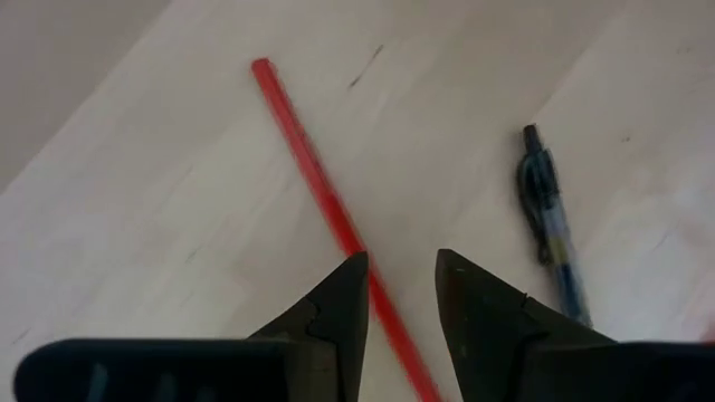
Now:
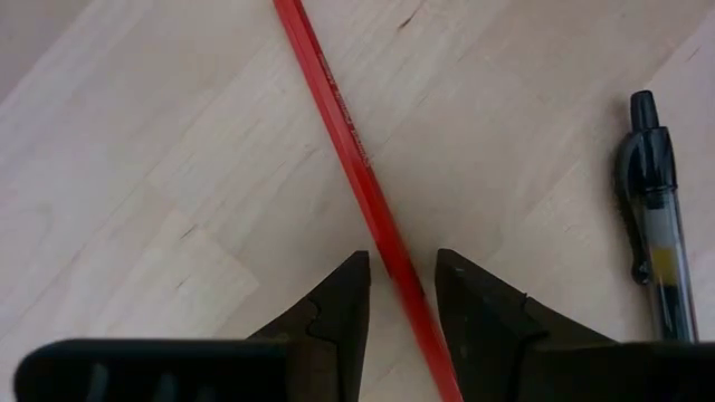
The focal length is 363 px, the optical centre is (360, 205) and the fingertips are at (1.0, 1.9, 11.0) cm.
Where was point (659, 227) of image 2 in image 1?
[553, 222]
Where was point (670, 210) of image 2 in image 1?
[558, 209]
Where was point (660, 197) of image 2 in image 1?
[550, 200]
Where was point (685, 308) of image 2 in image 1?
[576, 282]
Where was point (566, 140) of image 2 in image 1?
[482, 161]
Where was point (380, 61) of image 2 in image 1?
[337, 113]
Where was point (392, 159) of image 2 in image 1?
[350, 186]
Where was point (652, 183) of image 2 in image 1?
[543, 190]
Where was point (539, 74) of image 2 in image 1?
[456, 116]
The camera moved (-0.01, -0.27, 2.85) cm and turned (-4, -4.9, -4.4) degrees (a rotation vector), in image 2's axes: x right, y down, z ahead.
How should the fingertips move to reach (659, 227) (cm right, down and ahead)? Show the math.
In image 1: (553, 222)
Lens distortion: small
With the camera's turn undone = (553, 222) rotated by (4, 4.9, 4.4) degrees = (593, 214)
Disparity in x = 593 - 659 = -66 px
Pixels from centre = 593 - 360 = 233 px
Depth = (focal length * move right - pixels from centre * move ahead) / disparity = (363 * (-0.01) - 233 * 2.85) / (-66) = (-3.63 - 664.05) / (-66) = -667.68 / (-66) = 10.1 cm
Right of the camera = (x - centre x) * depth / focal length = (659 - 360) * 10.1 / 363 = 8.3 cm
Down from the camera = (y - centre y) * depth / focal length = (227 - 205) * 10.1 / 363 = 0.6 cm
From the fingertips = (right, down, depth) - fingertips = (8.3, 0.6, 10.1) - (1.0, 1.9, 11.0) = (7.3, -1.3, -0.9) cm
If I closed now, would that point be between the fingertips? no
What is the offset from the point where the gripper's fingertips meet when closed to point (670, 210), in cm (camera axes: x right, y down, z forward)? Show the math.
In image 1: (558, 209)
Lens distortion: small
With the camera's turn undone = (558, 209) rotated by (4, 4.9, 4.4) degrees = (600, 200)
Disparity in x = 600 - 670 = -70 px
Pixels from centre = 600 - 360 = 240 px
Depth = (focal length * move right - pixels from centre * move ahead) / disparity = (363 * (-0.01) - 240 * 2.85) / (-70) = (-3.63 - 684) / (-70) = -687.63 / (-70) = 9.8 cm
Right of the camera = (x - centre x) * depth / focal length = (670 - 360) * 9.8 / 363 = 8.4 cm
Down from the camera = (y - centre y) * depth / focal length = (210 - 205) * 9.8 / 363 = 0.1 cm
From the fingertips = (right, down, depth) - fingertips = (8.4, 0.1, 9.8) - (1.0, 1.9, 11.0) = (7.4, -1.8, -1.2) cm
If I closed now, would that point be between the fingertips? no
